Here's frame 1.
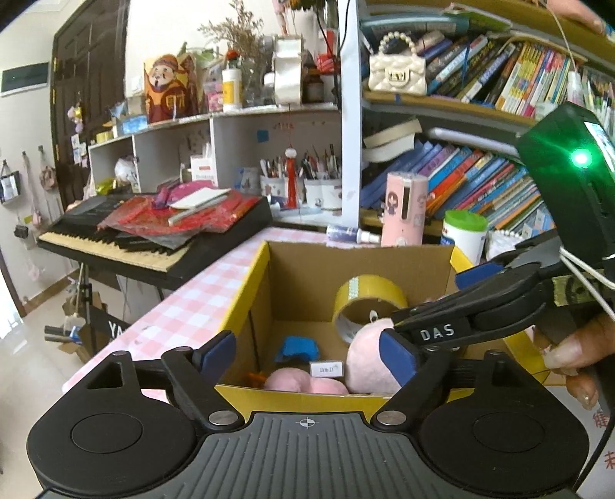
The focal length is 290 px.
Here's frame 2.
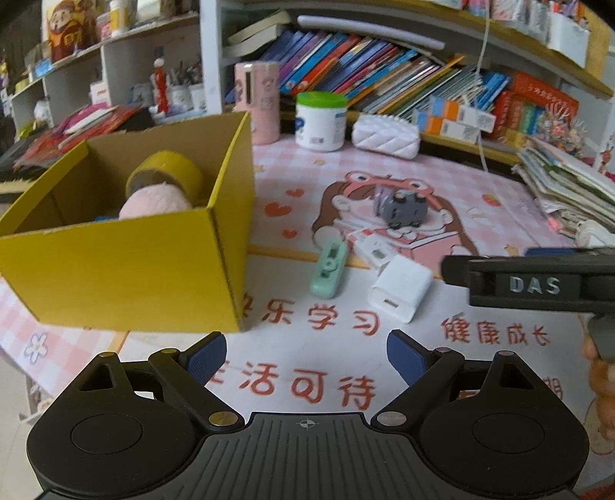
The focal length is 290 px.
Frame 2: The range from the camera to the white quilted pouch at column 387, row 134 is 47.3 cm.
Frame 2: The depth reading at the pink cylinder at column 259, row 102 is 46.4 cm.
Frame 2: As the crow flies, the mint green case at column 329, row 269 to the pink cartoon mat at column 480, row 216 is 28.8 cm.
